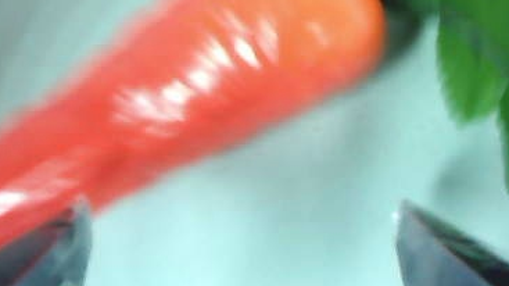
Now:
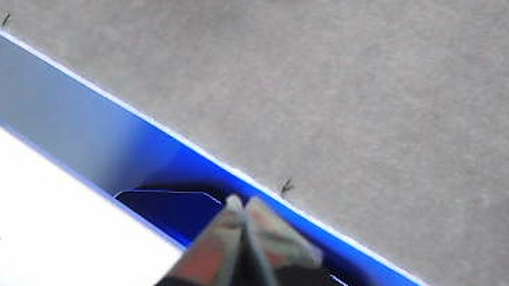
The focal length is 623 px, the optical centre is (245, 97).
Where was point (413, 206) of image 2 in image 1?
out of view
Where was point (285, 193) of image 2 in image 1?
out of view
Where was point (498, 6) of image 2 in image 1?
out of view
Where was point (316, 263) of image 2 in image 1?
on the gripper
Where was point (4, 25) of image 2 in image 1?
out of view
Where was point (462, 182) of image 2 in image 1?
out of view
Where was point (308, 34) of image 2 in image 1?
out of view
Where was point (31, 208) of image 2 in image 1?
out of view
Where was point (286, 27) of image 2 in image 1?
out of view
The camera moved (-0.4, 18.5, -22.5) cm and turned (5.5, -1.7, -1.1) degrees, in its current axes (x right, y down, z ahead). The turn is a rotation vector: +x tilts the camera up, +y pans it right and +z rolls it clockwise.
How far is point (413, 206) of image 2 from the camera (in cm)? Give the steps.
Match in image 1: out of view, so can't triangulate
Depth by eye: about 32.4 cm
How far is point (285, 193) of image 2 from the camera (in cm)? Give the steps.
Match in image 1: out of view, so can't triangulate
Depth by eye: about 34.2 cm
